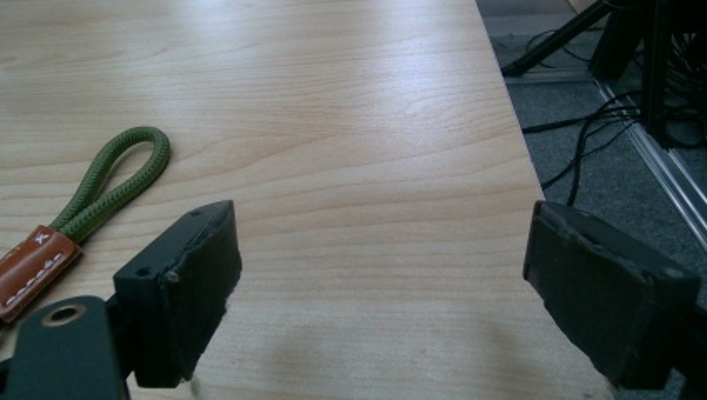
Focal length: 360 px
the spot at (567,160) distance from viewpoint = 100.5 cm.
the spot at (512,175) distance from viewpoint = 15.0 cm.
the spot at (439,94) distance from viewpoint = 19.0 cm.
the spot at (441,100) distance from viewpoint = 18.6 cm.
the spot at (586,189) distance from viewpoint = 93.6 cm.
